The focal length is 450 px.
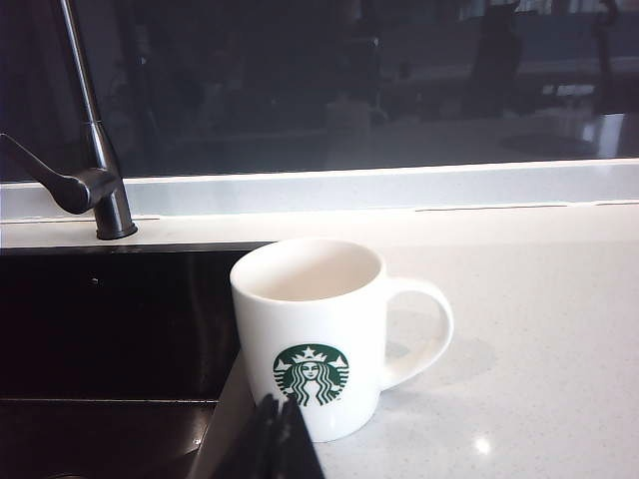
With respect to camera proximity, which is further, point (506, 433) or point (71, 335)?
point (71, 335)

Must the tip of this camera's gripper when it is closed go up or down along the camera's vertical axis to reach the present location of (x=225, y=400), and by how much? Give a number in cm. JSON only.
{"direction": "down", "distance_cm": 6.3}

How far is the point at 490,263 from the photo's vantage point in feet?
1.455

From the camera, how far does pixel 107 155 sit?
0.547 m

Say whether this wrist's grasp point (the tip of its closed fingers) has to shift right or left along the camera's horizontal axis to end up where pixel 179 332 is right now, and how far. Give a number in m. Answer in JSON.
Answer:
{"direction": "left", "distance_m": 0.160}

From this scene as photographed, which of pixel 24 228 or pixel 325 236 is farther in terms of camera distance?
pixel 24 228

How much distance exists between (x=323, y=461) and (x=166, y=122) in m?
0.502

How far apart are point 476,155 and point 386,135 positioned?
0.400 feet

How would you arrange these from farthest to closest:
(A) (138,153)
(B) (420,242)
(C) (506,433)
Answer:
(A) (138,153), (B) (420,242), (C) (506,433)

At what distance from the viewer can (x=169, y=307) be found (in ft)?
1.700

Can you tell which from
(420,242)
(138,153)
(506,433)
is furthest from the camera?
(138,153)

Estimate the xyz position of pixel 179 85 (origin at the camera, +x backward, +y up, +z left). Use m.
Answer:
(-0.587, 0.197, 0.188)

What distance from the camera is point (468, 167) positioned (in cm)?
59.1

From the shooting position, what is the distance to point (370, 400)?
25.8 centimetres

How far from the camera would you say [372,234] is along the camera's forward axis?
535 millimetres

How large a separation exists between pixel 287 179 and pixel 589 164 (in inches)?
15.12

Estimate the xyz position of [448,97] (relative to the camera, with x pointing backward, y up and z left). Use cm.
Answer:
(-57.7, 17.8, -15.6)

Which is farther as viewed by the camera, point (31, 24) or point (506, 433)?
point (31, 24)

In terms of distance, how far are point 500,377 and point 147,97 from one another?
0.533 m

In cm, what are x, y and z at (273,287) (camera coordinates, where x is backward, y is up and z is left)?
(-27.5, -3.0, 3.2)

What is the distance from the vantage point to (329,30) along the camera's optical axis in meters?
0.556

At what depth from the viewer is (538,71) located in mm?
561

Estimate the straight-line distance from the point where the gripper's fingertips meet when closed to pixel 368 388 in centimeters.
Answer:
16.5

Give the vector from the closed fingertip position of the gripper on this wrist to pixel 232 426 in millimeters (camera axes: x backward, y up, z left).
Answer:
(-165, -71, 44)

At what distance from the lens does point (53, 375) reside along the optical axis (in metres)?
0.555

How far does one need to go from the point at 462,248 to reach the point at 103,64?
0.497 metres

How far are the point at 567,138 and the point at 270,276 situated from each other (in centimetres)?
49.2
